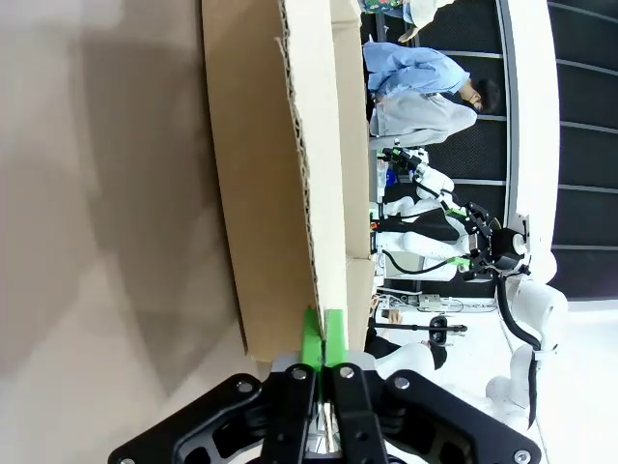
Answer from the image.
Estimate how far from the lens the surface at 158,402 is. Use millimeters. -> 190 millimeters
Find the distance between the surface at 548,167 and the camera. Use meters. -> 3.684 meters
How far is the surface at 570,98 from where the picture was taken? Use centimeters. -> 333.5 centimeters
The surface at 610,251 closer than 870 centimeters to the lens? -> Yep
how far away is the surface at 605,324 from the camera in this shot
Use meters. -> 3.685 meters
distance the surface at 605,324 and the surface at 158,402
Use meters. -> 5.798 meters
